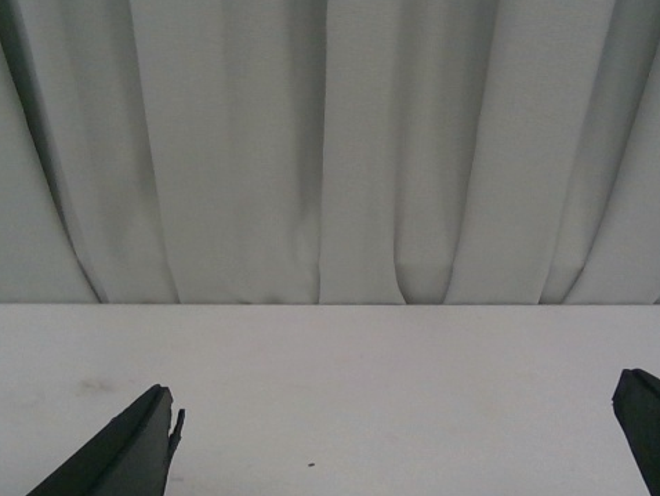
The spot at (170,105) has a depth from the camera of 0.42 m.
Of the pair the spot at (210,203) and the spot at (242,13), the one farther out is the spot at (210,203).
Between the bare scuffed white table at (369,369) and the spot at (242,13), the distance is 0.31 m.
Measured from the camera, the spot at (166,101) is 0.42 m away.
